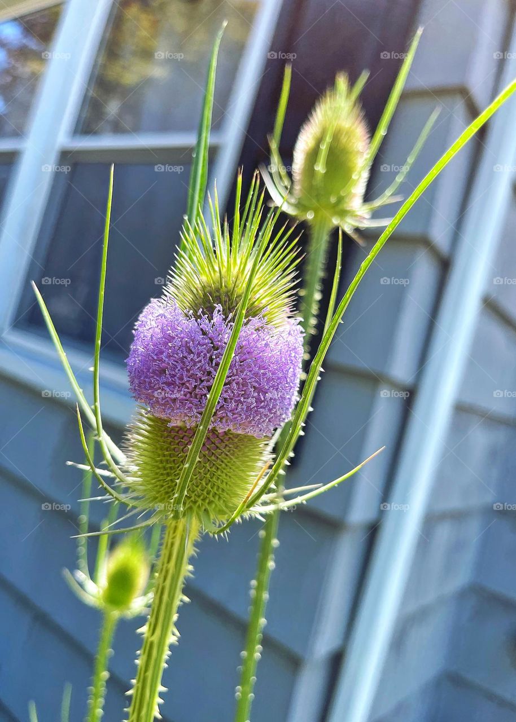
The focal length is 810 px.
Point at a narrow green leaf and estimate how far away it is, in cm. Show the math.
Pixel: (204, 140)
Opposite edges: (184, 248), (226, 21)
Apparent size = √((226 − 184)² + (248 − 21)²) = 231 px
Real size ≈ 5.3 cm
Depth = focal length × real size / apparent size = 810 × 5.3 / 231 = 18.6 cm
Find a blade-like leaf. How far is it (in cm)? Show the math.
Pixel: (72, 374)
Opposite edges: (31, 282), (120, 461)
Apparent size = √((120 − 31)² + (461 − 282)²) = 200 px
Real size ≈ 4.3 cm
Depth = focal length × real size / apparent size = 810 × 4.3 / 200 = 17.4 cm
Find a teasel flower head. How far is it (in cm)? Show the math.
Pixel: (197, 361)
Opposite edges: (180, 514), (255, 176)
Apparent size = √((255 − 180)² + (514 − 176)²) = 346 px
Real size ≈ 7.9 cm
Depth = focal length × real size / apparent size = 810 × 7.9 / 346 = 18.5 cm
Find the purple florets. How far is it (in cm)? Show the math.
Pixel: (196, 361)
Opposite edges: (130, 352), (298, 384)
Apparent size = √((298 − 130)² + (384 − 352)²) = 171 px
Real size ≈ 3.8 cm
Depth = focal length × real size / apparent size = 810 × 3.8 / 171 = 18.0 cm
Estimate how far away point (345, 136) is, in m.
0.279
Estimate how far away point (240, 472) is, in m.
0.204
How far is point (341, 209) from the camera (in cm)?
25.7
